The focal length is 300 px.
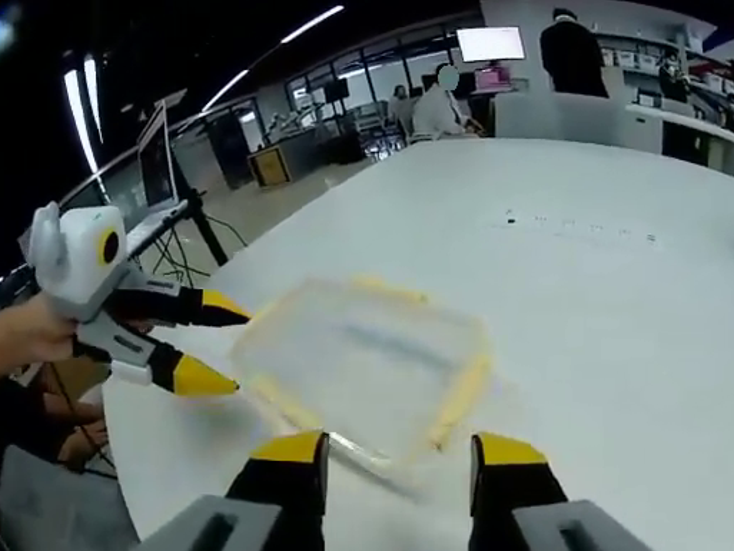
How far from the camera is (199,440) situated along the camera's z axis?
0.240m

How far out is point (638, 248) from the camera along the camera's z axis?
0.820ft

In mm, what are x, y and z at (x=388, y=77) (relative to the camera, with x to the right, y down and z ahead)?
(290, -3462, 4439)

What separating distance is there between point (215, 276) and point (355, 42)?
18.171 ft

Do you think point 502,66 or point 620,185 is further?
point 502,66

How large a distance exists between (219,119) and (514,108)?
18.958ft

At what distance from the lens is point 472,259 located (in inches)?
13.25

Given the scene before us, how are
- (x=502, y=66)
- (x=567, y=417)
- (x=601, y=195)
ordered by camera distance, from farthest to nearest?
(x=502, y=66) → (x=601, y=195) → (x=567, y=417)

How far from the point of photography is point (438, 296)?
30.4cm

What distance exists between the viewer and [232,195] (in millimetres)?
5087

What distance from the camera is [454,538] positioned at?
122 mm

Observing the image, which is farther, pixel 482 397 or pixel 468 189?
pixel 468 189

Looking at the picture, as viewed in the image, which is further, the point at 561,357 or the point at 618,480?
the point at 561,357

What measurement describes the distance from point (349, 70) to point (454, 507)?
5.909 metres

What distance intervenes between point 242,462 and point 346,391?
11.9 cm

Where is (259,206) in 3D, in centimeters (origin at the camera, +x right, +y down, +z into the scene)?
(-144.8, -92.0, 379.3)

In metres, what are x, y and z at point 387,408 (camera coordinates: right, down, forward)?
(0.014, 0.104, 0.220)

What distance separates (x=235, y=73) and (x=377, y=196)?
18.271ft

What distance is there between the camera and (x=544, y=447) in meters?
0.149

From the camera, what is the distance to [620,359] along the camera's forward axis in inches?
6.67

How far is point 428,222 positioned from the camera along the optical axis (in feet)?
1.465

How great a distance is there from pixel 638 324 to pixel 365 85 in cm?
565.6

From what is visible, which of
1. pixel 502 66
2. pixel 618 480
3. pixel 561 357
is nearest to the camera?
pixel 618 480
